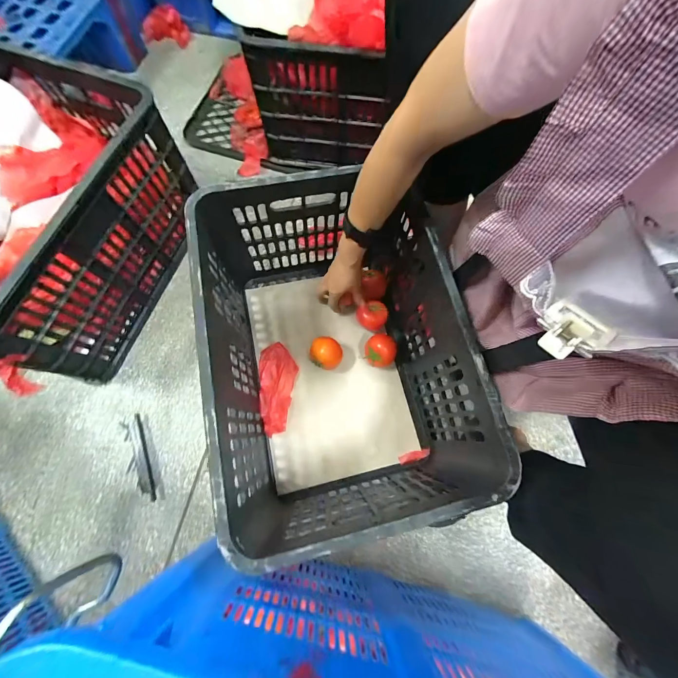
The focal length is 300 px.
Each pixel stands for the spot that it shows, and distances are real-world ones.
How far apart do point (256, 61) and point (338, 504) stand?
0.789 metres

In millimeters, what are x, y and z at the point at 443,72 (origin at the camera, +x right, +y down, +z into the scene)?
(98, -249, 278)

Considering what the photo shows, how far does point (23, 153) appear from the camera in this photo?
47.0 cm

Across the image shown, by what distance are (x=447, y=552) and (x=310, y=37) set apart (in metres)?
0.953

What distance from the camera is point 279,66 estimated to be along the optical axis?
56.0 cm

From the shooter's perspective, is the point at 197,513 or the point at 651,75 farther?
the point at 197,513

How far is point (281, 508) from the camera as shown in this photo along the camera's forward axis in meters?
0.467

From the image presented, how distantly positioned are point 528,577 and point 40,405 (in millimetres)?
982

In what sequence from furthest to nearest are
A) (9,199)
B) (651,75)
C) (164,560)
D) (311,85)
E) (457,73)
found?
(311,85) → (164,560) → (9,199) → (457,73) → (651,75)

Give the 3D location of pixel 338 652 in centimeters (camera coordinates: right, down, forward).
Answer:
(-0.1, 30.0, 28.4)

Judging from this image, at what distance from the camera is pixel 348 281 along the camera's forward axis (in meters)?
0.529

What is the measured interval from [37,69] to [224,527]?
800 mm

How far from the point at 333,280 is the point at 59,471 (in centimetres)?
63.5

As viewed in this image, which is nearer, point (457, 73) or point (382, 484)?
point (457, 73)

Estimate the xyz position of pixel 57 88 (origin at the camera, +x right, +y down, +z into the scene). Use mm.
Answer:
(-517, -461, 547)

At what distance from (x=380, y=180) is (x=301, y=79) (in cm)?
39.9

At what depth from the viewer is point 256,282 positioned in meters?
0.674

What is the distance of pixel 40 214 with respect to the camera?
47.8cm

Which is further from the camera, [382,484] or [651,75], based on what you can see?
[382,484]

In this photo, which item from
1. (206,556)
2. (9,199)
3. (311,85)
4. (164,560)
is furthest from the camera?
(311,85)

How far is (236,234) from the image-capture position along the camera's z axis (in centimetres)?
62.3

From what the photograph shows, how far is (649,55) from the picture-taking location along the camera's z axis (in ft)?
0.471

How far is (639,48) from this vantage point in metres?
0.144
